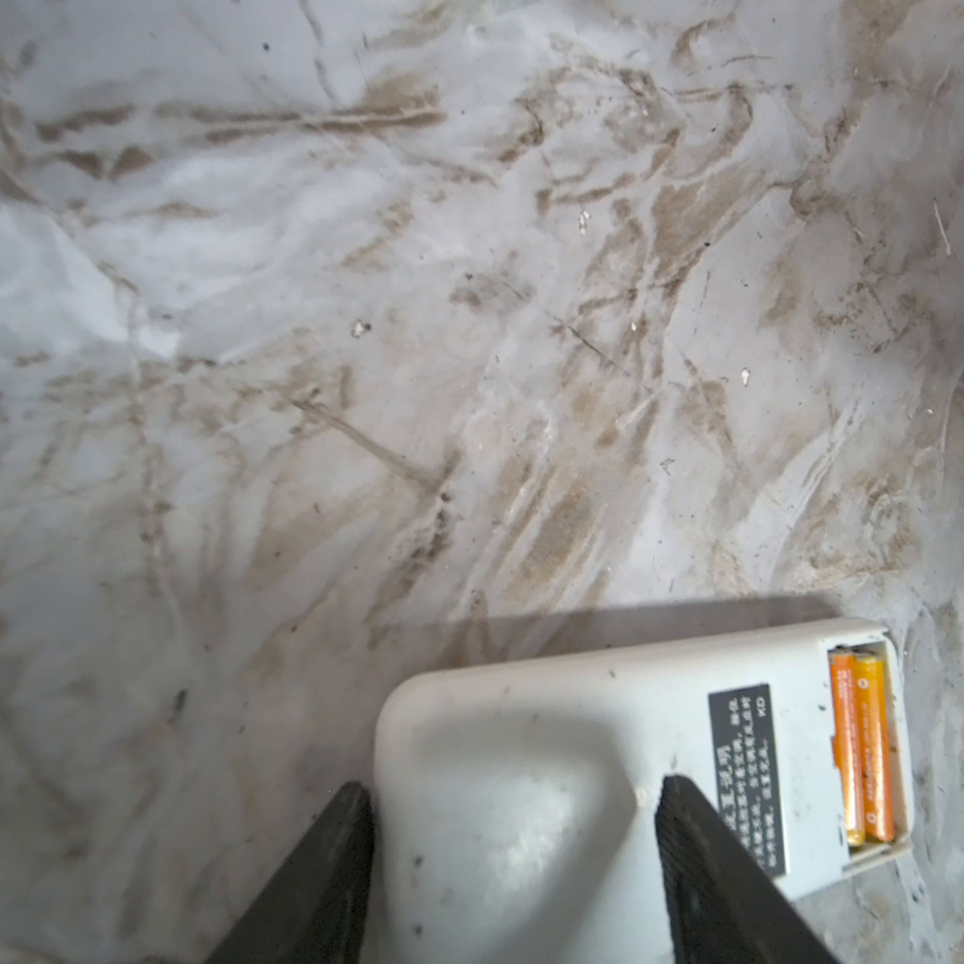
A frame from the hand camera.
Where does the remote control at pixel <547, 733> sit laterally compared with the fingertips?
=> Right: 7 mm
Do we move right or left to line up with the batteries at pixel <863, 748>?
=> Right
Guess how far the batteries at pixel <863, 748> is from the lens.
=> 128 mm
